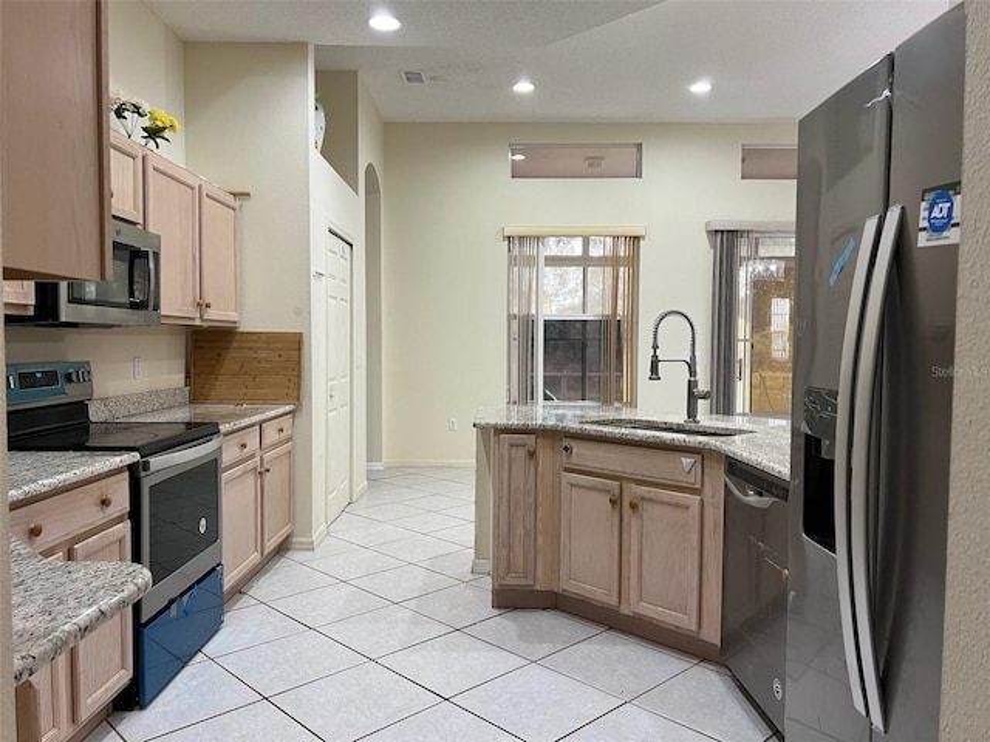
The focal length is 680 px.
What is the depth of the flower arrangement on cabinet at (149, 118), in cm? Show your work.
Endpoints: (110, 98), (179, 130)
Actual span ≈ 35.3 cm
Span in the image = sqrt((179 - 110)^2 + (130 - 98)^2) = 76 px
Depth = focal length * actual span / span in the image = 680 * 35.3 / 76 = 315.8 cm
